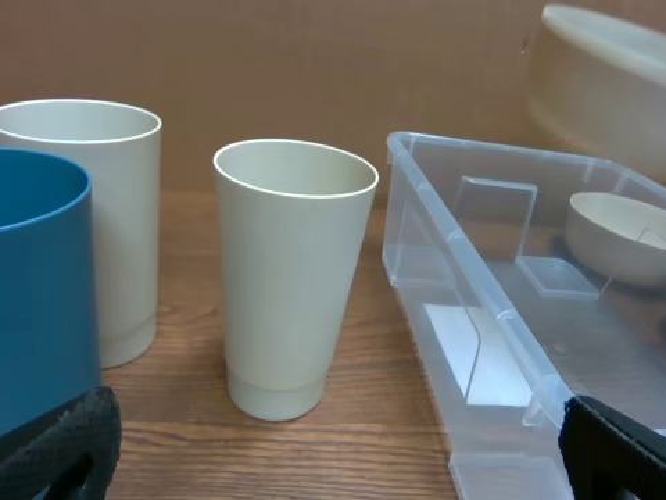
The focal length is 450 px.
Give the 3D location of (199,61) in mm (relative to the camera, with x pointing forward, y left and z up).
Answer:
(526, 155, 218)

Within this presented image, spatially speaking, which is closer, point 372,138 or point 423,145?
point 423,145

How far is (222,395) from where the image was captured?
314 mm

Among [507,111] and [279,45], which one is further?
[507,111]

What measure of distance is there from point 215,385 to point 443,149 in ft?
1.06

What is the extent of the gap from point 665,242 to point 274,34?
46.7 cm

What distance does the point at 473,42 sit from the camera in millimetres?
534

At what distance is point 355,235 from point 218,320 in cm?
19.1

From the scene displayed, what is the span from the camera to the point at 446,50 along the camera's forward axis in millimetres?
537

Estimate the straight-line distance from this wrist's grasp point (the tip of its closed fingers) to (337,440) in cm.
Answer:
21.8

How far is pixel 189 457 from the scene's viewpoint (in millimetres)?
270

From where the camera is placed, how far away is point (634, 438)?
72 mm

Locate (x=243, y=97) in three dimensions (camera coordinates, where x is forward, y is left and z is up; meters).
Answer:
(0.551, 0.108, 0.185)

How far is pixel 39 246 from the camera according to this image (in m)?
0.18

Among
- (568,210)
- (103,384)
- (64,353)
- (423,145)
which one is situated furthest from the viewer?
(568,210)

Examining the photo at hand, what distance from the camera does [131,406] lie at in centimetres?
29.7

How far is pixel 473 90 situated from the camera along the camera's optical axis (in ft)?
1.85

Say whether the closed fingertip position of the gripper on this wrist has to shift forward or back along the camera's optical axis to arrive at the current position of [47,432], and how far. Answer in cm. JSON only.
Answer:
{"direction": "back", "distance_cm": 2.1}

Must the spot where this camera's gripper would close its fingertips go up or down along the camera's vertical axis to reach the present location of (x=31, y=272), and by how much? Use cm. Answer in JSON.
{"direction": "up", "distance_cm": 2.5}

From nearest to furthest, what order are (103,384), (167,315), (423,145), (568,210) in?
(103,384)
(167,315)
(423,145)
(568,210)

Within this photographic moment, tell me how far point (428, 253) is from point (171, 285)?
23.4 cm

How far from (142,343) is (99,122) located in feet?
0.52

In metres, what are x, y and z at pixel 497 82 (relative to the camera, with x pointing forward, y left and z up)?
(0.561, -0.207, 0.210)

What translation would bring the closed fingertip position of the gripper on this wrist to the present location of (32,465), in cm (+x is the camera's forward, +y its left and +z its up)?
(-2.5, 4.8, 0.1)

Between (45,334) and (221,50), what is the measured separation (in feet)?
1.38

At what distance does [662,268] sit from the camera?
42.9 cm

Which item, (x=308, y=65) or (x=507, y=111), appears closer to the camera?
(x=308, y=65)
